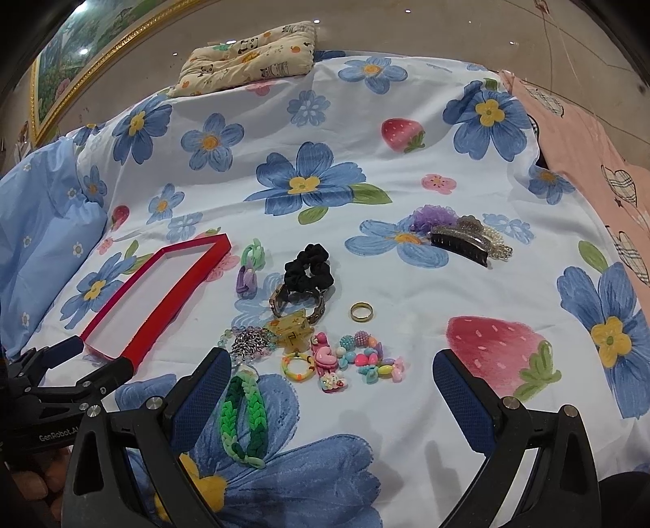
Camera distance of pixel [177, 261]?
0.440 meters.
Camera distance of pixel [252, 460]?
0.133 meters.
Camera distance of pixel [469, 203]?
0.437 meters.
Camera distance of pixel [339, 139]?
0.565 meters.
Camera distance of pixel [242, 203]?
0.517 meters.
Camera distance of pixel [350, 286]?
0.289 meters.
